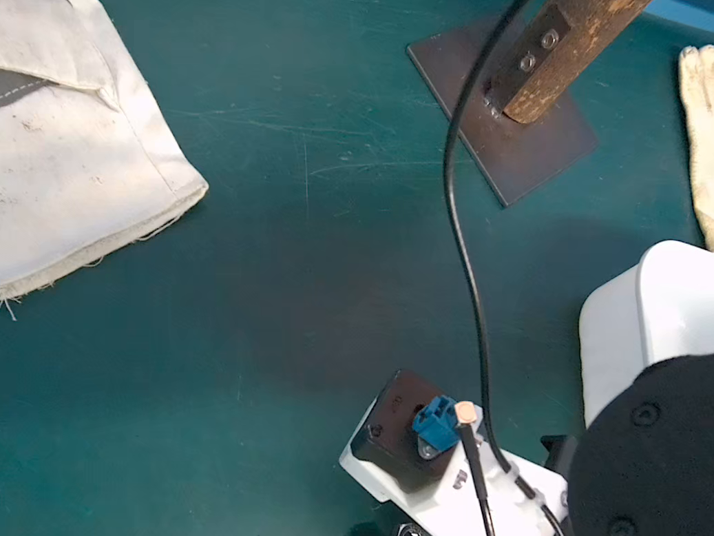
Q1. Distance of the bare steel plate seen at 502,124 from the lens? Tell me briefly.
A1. 0.398 m or so.

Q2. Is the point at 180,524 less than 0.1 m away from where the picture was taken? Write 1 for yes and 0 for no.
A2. 0

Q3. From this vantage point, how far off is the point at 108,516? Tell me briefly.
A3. Approximately 0.201 m.

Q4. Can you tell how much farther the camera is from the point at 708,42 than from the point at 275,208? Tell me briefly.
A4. It's 0.294 m deeper.

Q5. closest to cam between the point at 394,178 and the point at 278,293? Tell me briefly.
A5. I'd say the point at 278,293.

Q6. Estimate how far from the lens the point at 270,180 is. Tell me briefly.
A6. It's about 0.298 m away.

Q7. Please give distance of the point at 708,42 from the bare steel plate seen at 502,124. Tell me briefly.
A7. They're about 0.361 m apart.

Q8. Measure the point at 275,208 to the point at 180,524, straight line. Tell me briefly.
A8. About 0.175 m.

